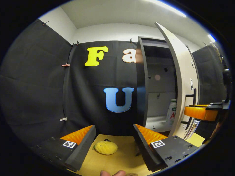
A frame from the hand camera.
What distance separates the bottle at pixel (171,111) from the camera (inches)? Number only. 14.9
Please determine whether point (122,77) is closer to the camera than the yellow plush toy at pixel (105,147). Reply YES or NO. NO
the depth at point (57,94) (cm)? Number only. 64.0
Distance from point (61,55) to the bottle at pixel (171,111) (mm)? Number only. 1198
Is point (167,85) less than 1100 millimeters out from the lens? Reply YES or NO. YES
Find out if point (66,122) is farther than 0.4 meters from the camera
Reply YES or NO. YES
